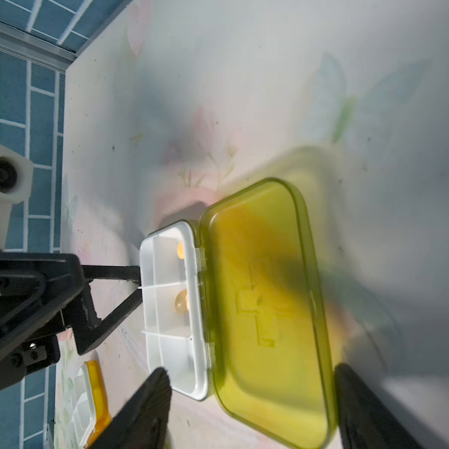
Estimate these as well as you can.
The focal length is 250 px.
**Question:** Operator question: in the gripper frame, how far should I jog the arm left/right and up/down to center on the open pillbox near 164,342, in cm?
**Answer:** 4.8 centimetres left; 3.2 centimetres down.

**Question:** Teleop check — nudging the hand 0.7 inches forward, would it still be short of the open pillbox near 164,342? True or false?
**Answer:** True.

